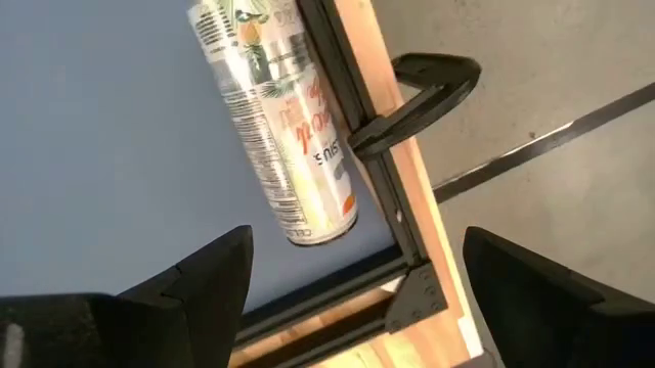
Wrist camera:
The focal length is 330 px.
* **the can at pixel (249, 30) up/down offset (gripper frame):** up by 6.9 cm
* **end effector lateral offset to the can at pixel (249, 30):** left by 4.9 cm
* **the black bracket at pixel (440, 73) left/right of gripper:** right
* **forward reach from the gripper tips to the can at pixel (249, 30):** 7.0 cm
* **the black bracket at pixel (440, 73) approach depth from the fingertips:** 11.9 cm
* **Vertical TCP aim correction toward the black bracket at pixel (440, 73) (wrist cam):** up
